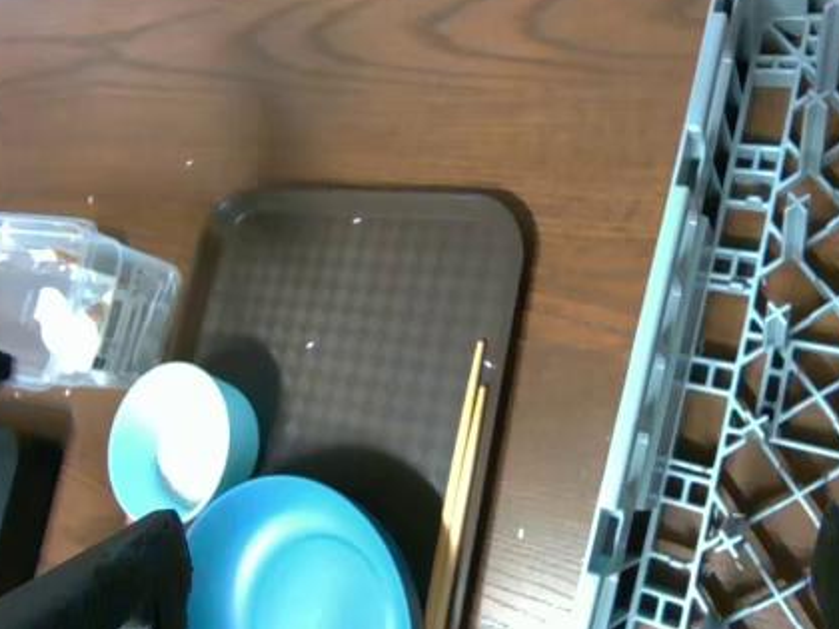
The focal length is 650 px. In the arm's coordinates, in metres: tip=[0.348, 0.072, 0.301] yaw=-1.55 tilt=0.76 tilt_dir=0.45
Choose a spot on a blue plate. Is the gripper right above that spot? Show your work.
Blue plate: at (302, 608)
Spot straight below the gripper: (706, 510)
Offset right in the picture ~ -0.278 m
Offset up in the picture ~ -0.071 m
Picture right, in the arm's axes = (cos(yaw), sin(yaw)) = (cos(-1.55), sin(-1.55)) = (0.021, -1.000)
Picture up, in the arm's axes = (-sin(yaw), cos(yaw)) = (1.000, 0.021)
Move = offset right * picture right + offset up * picture up = -0.278 * (0.021, -1.000) + (-0.071) * (1.000, 0.021) = (-0.077, 0.277) m
Target = tip + move = (0.348, 0.072) + (-0.077, 0.277) = (0.271, 0.349) m
Distance to move = sqrt((-0.077)**2 + 0.277**2) = 0.288 m
Lined up (within 0.02 m)? 0.288 >= 0.02, so no
